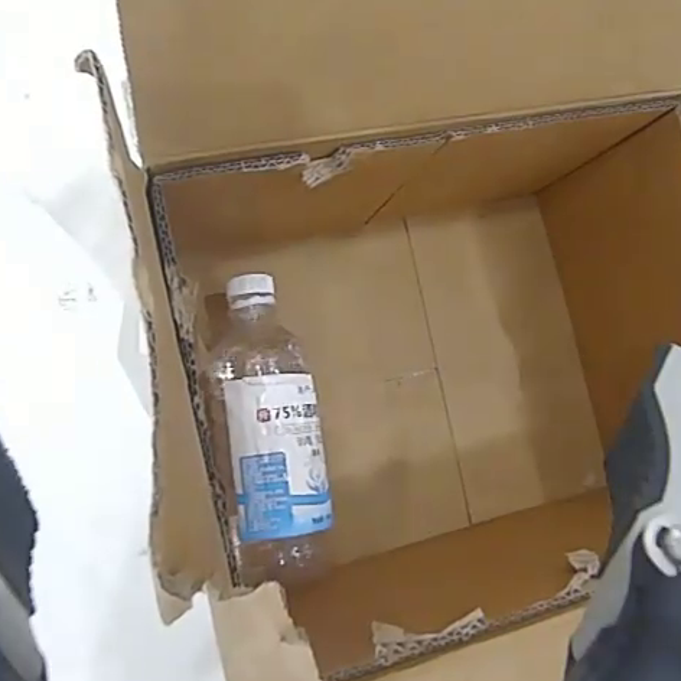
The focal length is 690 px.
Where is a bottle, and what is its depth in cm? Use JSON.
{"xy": [261, 381], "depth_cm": 40.3}
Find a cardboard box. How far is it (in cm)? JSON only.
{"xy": [416, 85], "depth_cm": 31.9}
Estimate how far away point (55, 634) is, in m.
0.41
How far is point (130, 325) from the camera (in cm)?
45.0
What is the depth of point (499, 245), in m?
0.51
